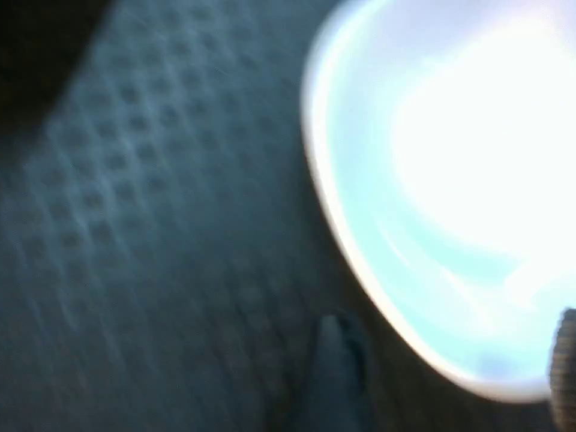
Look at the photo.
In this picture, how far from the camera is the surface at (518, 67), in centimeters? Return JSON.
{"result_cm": 19}
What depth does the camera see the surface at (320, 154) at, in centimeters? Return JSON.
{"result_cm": 16}
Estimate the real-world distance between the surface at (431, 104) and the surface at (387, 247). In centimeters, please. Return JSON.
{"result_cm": 5}
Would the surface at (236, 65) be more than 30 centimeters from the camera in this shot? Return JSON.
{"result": false}
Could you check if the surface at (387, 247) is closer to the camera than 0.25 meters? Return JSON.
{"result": true}
